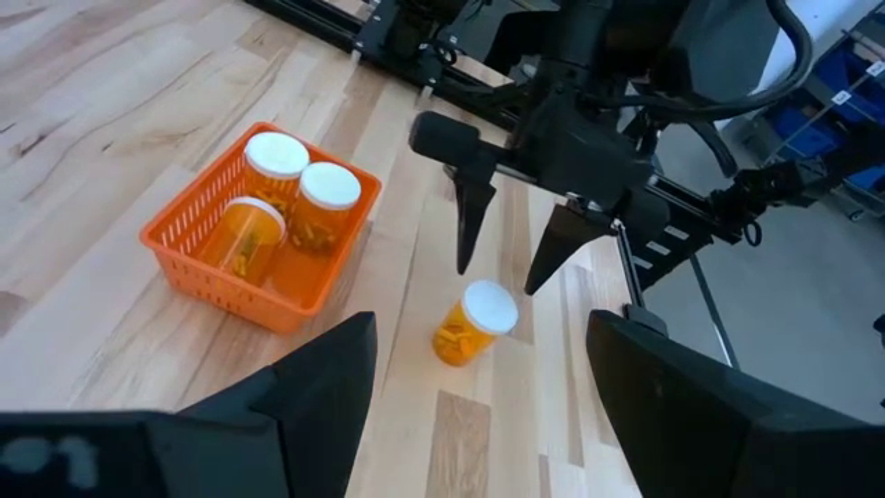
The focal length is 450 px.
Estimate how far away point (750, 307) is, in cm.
251.5
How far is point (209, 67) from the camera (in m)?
0.468
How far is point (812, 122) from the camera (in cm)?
385.6
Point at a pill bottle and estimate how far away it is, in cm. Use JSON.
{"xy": [484, 316], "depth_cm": 32.6}
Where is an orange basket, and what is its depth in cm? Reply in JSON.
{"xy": [176, 233], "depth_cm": 28.9}
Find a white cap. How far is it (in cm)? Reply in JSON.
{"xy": [329, 187], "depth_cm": 33.6}
